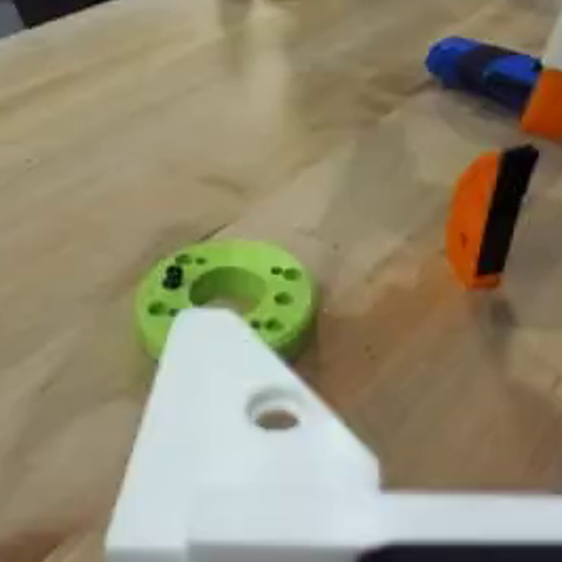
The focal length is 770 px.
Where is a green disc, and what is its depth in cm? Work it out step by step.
Pixel: (244, 277)
Edges: (136, 300), (313, 300)
Span in the image = 313 - 136 = 177 px
True span: about 8.7 cm
Depth = focal length * true span / span in the image = 770 * 8.7 / 177 = 37.8 cm
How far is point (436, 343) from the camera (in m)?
0.396
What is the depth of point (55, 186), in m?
0.483
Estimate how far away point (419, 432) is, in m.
0.352
